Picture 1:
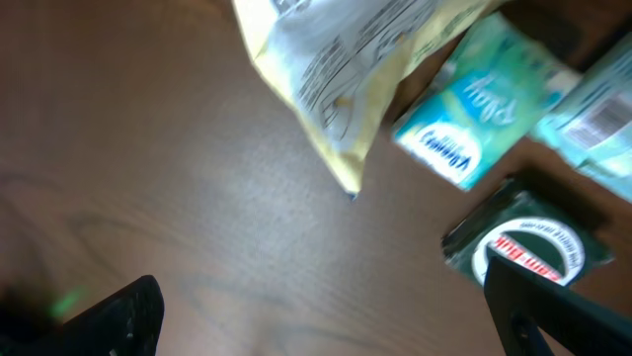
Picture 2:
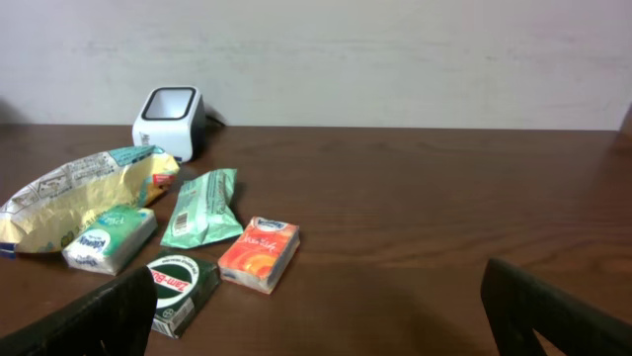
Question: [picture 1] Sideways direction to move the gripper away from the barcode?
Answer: left

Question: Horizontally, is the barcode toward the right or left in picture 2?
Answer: left

